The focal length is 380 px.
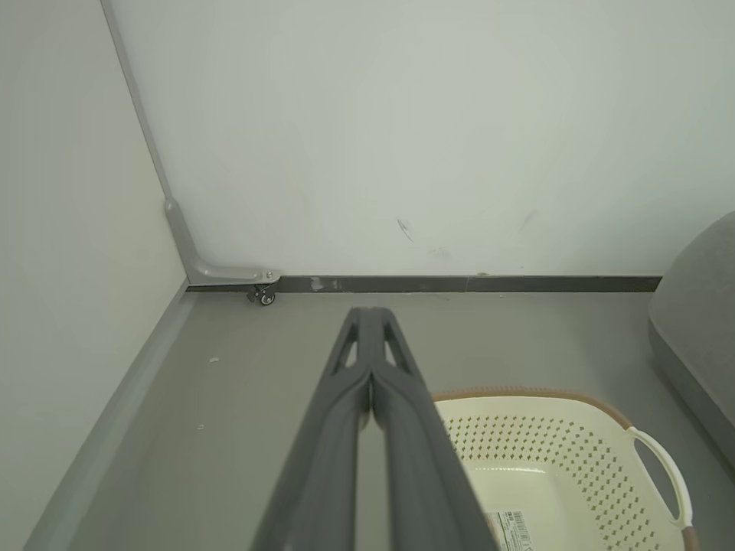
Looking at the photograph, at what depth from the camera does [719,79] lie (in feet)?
2.071

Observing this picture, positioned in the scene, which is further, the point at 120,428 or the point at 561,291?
the point at 561,291

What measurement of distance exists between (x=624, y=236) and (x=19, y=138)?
1.101 metres

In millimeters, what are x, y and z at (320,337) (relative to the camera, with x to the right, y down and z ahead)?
(-102, 137, 807)

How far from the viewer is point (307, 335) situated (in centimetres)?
81.2

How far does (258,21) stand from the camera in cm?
64.0

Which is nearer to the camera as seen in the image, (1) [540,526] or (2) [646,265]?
(1) [540,526]

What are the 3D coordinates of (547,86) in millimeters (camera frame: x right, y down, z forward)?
(327, -344, 666)

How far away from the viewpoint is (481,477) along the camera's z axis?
537 millimetres

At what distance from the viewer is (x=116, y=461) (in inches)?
22.82

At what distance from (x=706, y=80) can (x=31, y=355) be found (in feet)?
3.798

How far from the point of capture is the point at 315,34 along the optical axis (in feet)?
2.126

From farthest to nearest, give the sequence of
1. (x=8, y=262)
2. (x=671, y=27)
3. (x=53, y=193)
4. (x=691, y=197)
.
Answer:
(x=691, y=197) → (x=671, y=27) → (x=53, y=193) → (x=8, y=262)

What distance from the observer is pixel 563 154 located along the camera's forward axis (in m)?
0.732

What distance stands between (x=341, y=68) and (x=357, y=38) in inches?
2.19

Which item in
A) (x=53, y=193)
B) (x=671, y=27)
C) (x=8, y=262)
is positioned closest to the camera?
(x=8, y=262)

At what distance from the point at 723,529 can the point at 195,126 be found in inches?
43.77

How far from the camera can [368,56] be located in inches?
26.01

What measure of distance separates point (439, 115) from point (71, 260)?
65.7cm

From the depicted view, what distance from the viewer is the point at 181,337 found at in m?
0.810

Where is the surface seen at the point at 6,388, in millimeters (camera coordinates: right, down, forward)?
(-429, 133, 421)

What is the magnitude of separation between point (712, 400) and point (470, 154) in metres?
0.582

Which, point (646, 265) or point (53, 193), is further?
point (646, 265)
